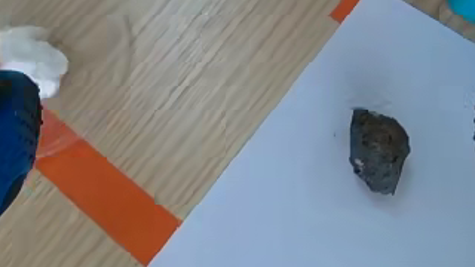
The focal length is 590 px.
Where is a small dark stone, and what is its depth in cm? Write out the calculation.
Position in the image: (376, 150)
Endpoints: (365, 184), (386, 116)
Size in pixels = sqrt((386 - 365)**2 + (184 - 116)**2) = 71 px
Actual size ~ 2.4 cm
Depth = focal length * actual size / size in pixels = 590 * 2.4 / 71 = 19.9 cm
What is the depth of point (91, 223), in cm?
21.5
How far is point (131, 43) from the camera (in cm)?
23.6
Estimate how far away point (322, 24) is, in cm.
22.7
